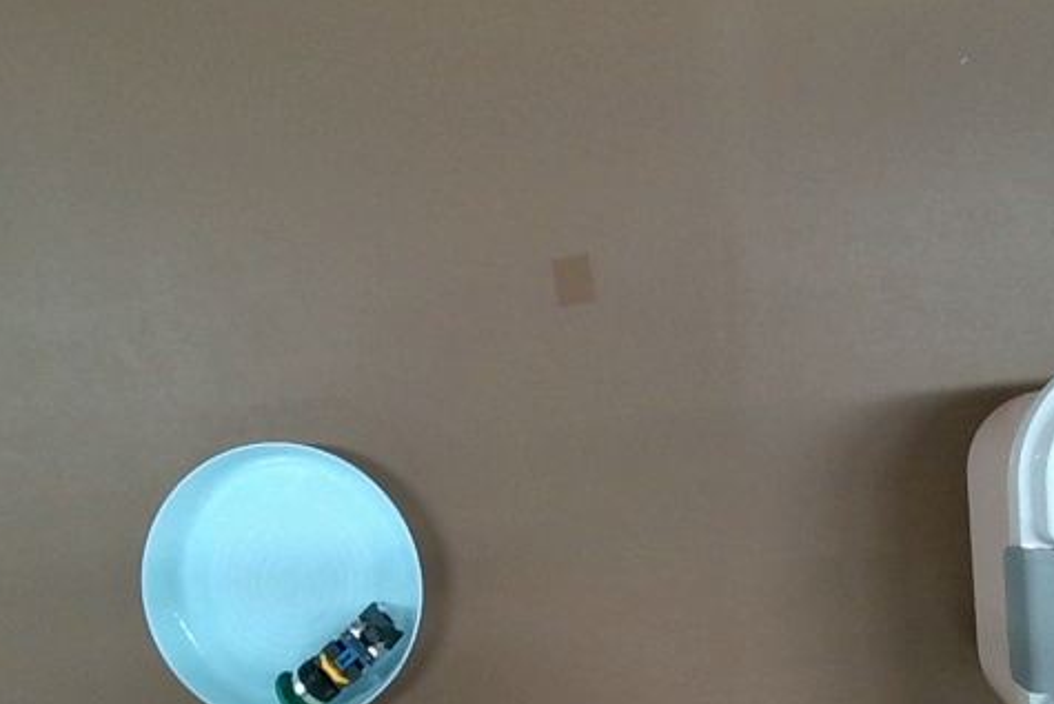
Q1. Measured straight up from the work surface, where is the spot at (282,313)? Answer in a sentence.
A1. It's 0 mm up.

